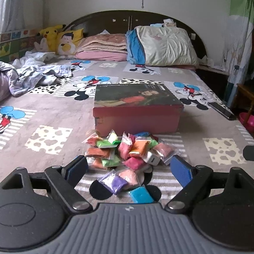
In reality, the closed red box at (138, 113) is 11.1 in wide.
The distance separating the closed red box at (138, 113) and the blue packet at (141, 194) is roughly 9.6 in.
